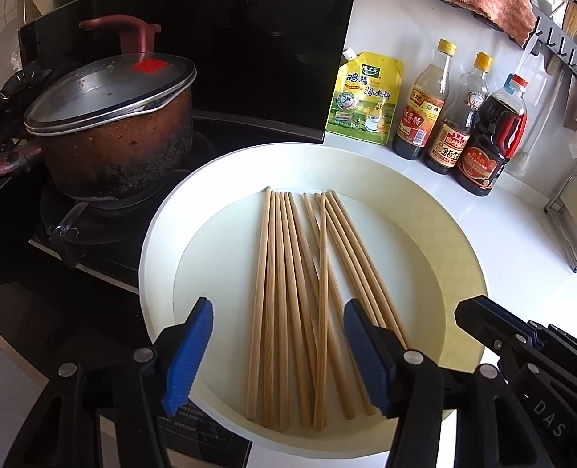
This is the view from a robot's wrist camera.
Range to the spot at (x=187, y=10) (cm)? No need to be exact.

Around 33 centimeters

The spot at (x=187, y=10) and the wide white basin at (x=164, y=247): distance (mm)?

Around 422 millimeters

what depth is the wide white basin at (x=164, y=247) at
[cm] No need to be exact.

Around 20 centimeters

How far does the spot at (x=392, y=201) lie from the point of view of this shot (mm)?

Around 303 millimeters

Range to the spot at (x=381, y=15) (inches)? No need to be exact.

Around 14 inches

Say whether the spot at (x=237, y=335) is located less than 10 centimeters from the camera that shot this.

No

